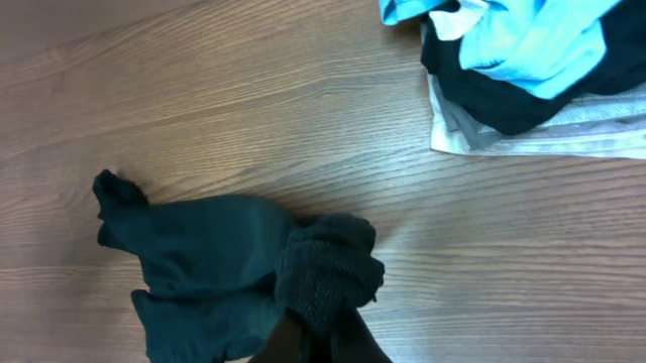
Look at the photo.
Measured in the wrist cam image, the black fabric seen at (499, 104)'s vertical distance from the end effector's aim line is 1.7 cm up.
To center on the black fabric seen at (499, 104), the arm must translate right.
The forward distance from the fingertips along the gripper's axis to the black fabric seen at (499, 104) is 19.8 cm.
